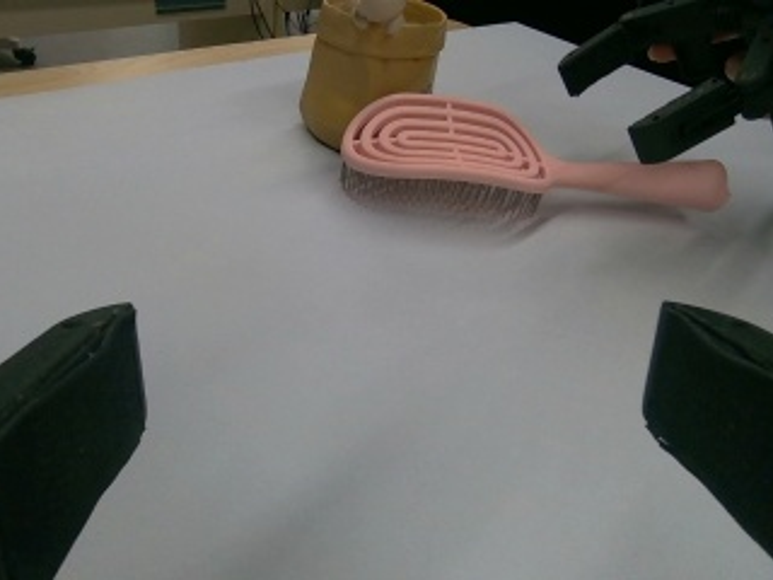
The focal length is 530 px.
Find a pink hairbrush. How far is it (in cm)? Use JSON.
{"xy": [443, 155], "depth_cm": 26.4}
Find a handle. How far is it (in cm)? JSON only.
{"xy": [684, 184], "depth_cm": 29.4}
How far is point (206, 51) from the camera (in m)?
0.493
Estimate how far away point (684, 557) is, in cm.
15.9
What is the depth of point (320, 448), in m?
0.173
